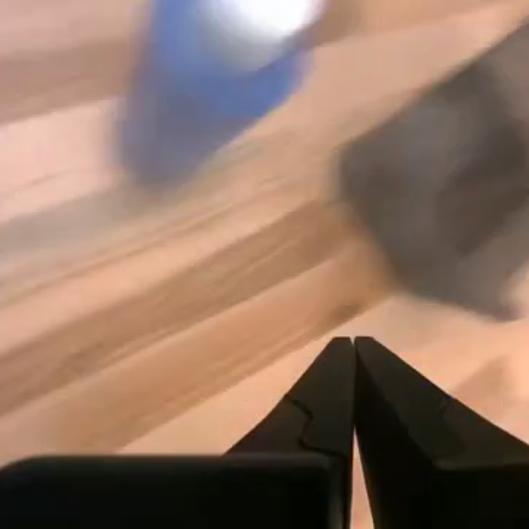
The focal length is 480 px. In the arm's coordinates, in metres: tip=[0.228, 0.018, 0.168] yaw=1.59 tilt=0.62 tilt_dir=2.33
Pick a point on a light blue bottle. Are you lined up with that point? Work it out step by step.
Light blue bottle: at (221, 66)
Going straight down, the gripper lands at: (185, 317)
Gap right in the image ≈ 0.018 m
Gap up in the image ≈ 0.152 m
Image right, in the arm's axes = (cos(yaw), sin(yaw)) = (cos(1.59), sin(1.59)) = (-0.019, 1.000)
Image up, in the arm's axes = (-sin(yaw), cos(yaw)) = (-1.000, -0.019)
Move = gap right · image right + gap up · image up = 0.018 · (-0.019, 1.000) + 0.152 · (-1.000, -0.019) = (-0.152, 0.015) m
Target = tip + move = (0.228, 0.018) + (-0.152, 0.015) = (0.076, 0.033) m
Length of the move = √((-0.152)² + 0.015²) = 0.153 m
Lined up (within 0.02 m)? 0.153 ≥ 0.02, so no
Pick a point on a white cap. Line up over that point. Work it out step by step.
White cap: at (250, 28)
Going straight down, the gripper lands at: (185, 317)
Gap right in the image ≈ 0.035 m
Gap up in the image ≈ 0.180 m
Image right, in the arm's axes = (cos(yaw), sin(yaw)) = (cos(1.59), sin(1.59)) = (-0.019, 1.000)
Image up, in the arm's axes = (-sin(yaw), cos(yaw)) = (-1.000, -0.019)
Move = gap right · image right + gap up · image up = 0.035 · (-0.019, 1.000) + 0.180 · (-1.000, -0.019) = (-0.181, 0.032) m
Target = tip + move = (0.228, 0.018) + (-0.181, 0.032) = (0.047, 0.050) m
Length of the move = √((-0.181)² + 0.032²) = 0.184 m
Lined up already (within 0.02 m)? 0.184 ≥ 0.02, so no
